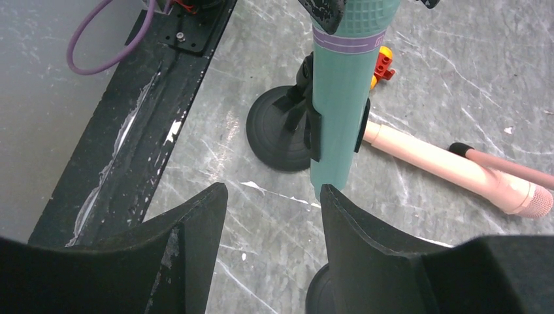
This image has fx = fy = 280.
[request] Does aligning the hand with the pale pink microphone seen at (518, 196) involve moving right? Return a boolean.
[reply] true
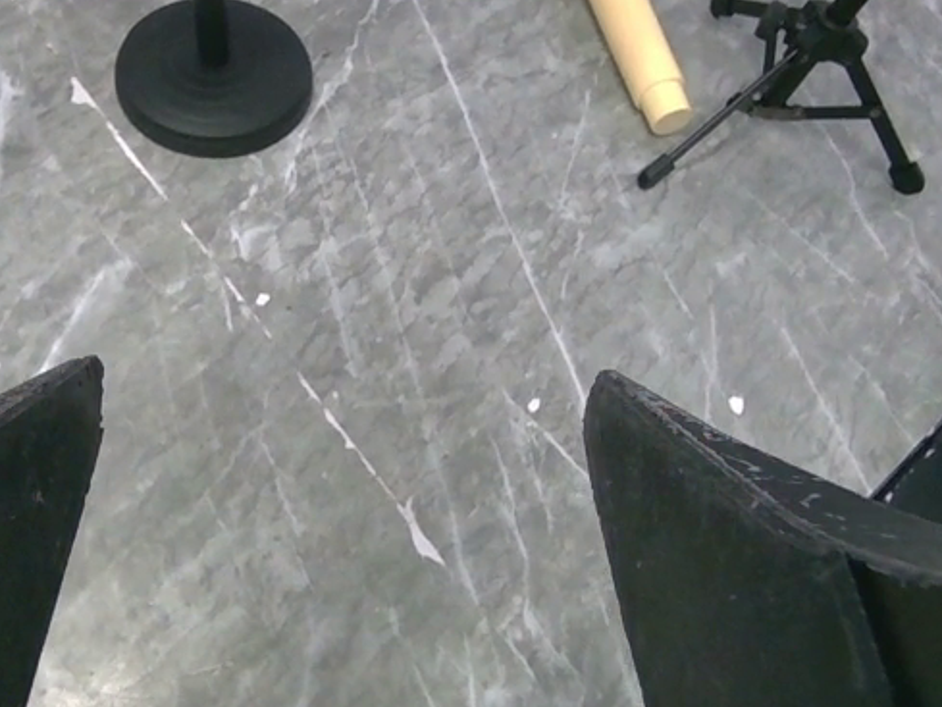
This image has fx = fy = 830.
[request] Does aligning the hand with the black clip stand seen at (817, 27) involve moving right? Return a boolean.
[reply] true
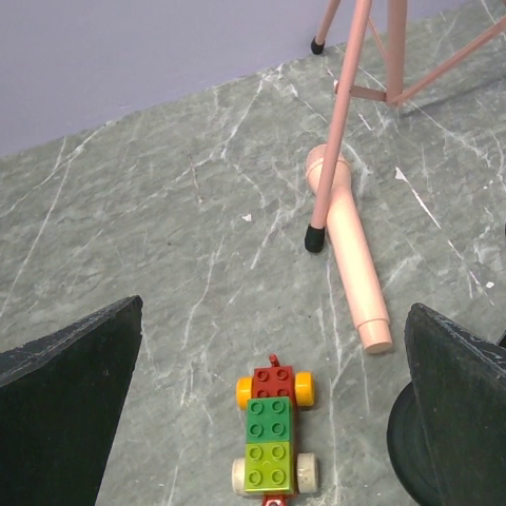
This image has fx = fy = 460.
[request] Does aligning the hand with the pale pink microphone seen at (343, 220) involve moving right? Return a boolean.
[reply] true
